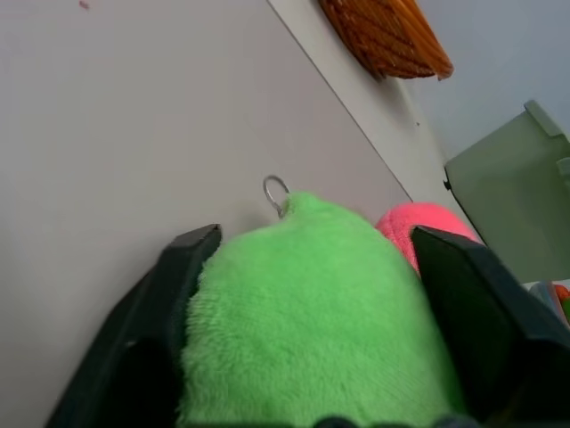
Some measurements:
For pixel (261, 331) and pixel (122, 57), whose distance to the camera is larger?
pixel (122, 57)
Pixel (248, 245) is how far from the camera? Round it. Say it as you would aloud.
three inches
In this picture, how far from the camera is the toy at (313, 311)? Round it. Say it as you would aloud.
three inches
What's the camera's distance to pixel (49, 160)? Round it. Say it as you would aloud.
three inches
